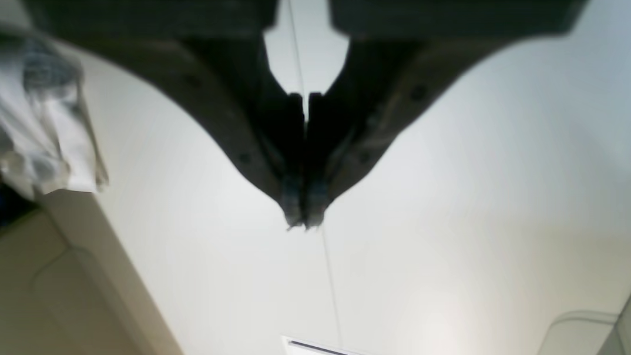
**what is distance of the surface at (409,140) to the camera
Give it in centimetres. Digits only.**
29.5

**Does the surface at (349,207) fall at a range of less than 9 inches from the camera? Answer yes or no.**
No

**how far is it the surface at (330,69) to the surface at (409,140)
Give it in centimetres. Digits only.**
10.3

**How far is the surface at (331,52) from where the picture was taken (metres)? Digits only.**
0.264

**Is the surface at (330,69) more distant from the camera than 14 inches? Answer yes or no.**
No

